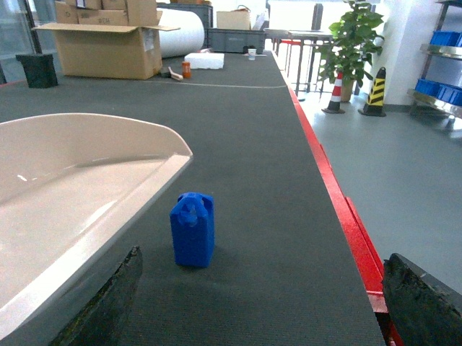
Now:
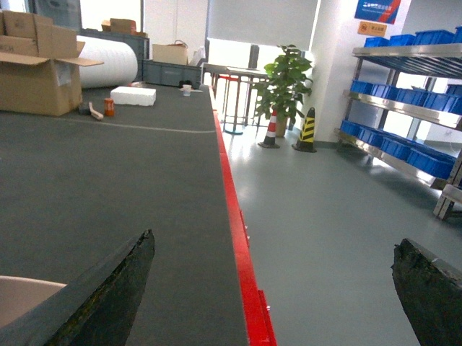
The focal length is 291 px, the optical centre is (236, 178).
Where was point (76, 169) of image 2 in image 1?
[172, 115]
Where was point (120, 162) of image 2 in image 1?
[206, 110]
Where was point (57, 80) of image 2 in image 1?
[144, 46]
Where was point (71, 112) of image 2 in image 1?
[154, 76]
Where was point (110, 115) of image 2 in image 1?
[187, 77]
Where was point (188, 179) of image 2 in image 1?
[268, 122]
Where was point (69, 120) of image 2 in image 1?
[155, 82]
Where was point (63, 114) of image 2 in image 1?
[149, 77]
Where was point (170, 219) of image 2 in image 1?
[257, 149]
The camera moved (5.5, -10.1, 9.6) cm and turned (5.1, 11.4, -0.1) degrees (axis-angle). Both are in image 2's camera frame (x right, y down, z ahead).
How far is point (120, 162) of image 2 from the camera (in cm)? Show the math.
Match in image 1: (206, 110)
Lens distortion: small
Without the rotation = (206, 110) rotated by (-5.1, -11.4, 0.1) degrees = (147, 135)
Disparity in x = 147 - 120 = 27 px
Pixels from centre = 147 - 236 = -89 px
Depth = (focal length · move right - pixels from centre · move ahead) / disparity = (291 · 5.5 - (-89) · 9.6) / 27 = (1600.5 - (-854.4)) / 27 = 2454.9 / 27 = 90.9 cm
